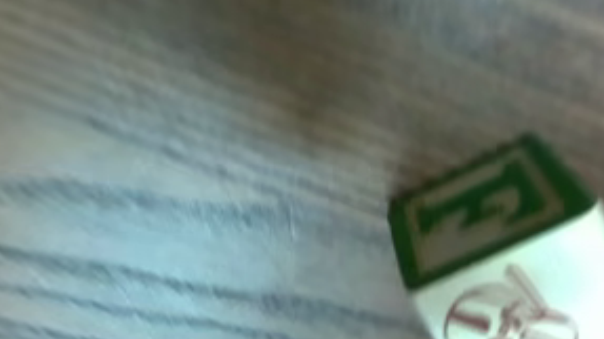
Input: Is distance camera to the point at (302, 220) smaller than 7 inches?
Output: Yep.
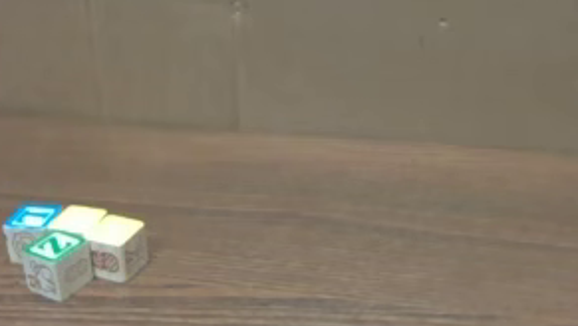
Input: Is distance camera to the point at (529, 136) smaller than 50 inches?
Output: Yep.
